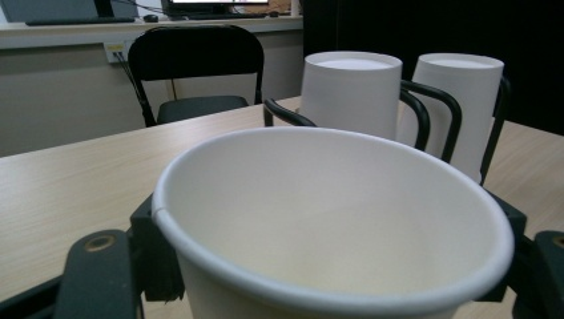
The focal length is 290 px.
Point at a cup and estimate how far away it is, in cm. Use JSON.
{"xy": [333, 226], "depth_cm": 10.4}
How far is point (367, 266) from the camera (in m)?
0.097
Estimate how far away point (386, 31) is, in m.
1.353
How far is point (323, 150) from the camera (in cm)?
10.2
